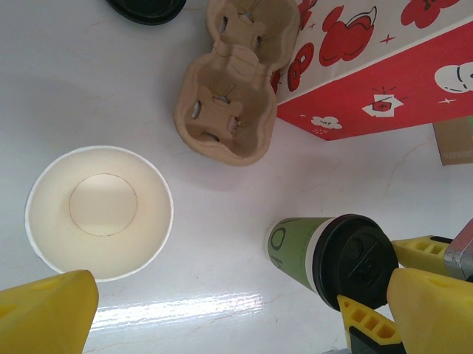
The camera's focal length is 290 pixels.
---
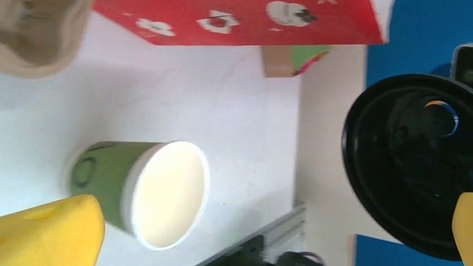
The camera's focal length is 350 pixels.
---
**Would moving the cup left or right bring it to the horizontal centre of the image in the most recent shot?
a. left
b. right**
b

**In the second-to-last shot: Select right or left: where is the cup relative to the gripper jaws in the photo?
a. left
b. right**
b

